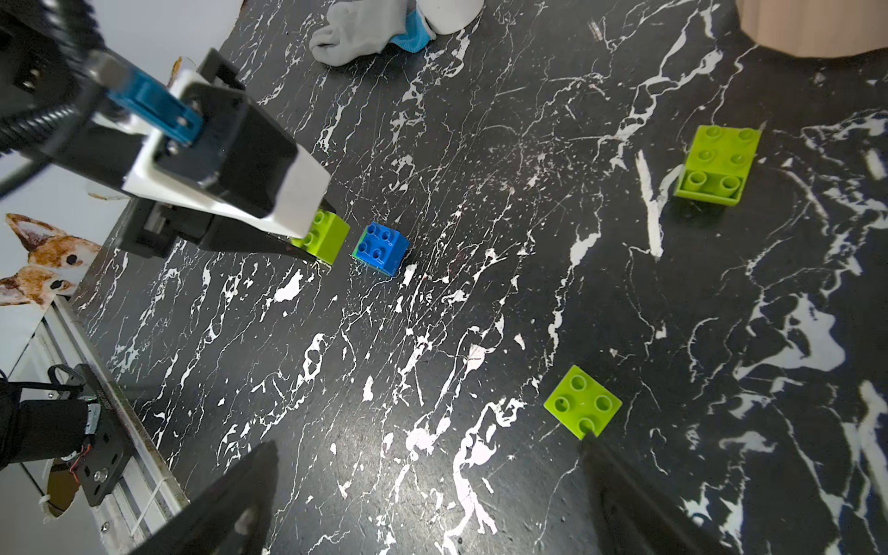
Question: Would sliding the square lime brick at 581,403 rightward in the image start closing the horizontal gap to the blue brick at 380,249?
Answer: no

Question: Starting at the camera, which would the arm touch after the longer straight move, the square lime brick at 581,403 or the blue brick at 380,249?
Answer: the blue brick

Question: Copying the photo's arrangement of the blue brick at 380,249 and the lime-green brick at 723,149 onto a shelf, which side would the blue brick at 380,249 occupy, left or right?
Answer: left

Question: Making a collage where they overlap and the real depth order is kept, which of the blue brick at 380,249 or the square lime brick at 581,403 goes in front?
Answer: the square lime brick

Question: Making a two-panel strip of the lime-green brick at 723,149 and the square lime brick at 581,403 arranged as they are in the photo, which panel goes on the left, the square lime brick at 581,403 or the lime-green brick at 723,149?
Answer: the square lime brick

